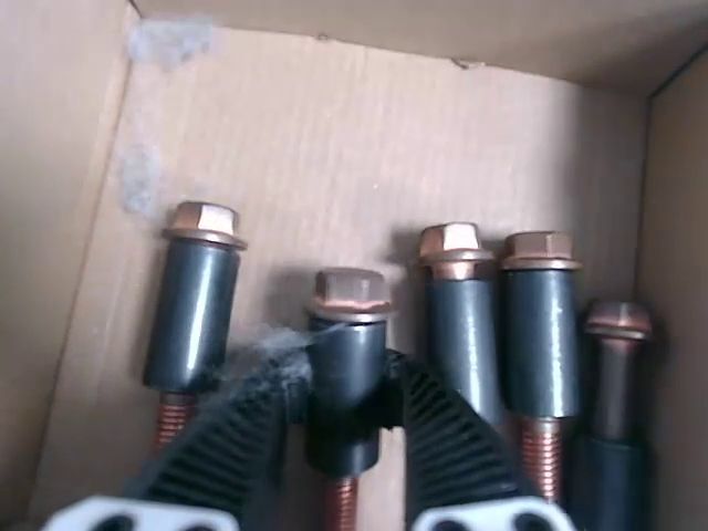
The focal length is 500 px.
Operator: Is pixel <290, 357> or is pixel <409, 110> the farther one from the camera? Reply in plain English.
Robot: Pixel <409, 110> lies farther out.
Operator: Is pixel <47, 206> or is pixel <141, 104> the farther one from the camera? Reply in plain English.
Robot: Pixel <141, 104> lies farther out.
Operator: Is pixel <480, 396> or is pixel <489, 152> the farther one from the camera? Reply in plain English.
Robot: Pixel <489, 152> lies farther out.
